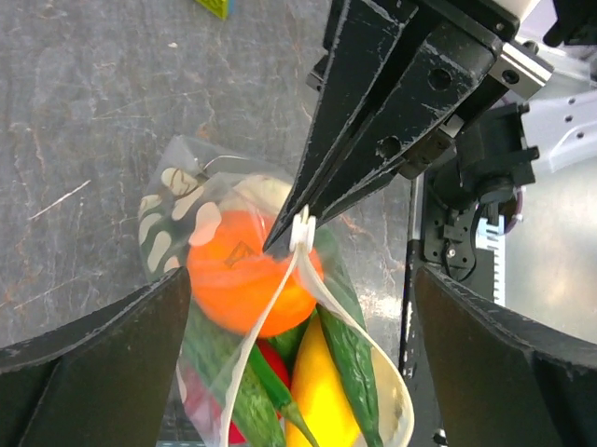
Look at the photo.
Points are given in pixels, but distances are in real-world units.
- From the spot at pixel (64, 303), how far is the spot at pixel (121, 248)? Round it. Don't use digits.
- three inches
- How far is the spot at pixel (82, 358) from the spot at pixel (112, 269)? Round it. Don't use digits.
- fifteen inches
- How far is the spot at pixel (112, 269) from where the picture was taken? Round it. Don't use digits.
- sixteen inches
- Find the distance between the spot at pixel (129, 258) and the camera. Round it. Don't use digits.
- seventeen inches
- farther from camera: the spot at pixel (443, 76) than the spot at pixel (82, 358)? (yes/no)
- yes
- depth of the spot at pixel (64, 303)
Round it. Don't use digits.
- sixteen inches
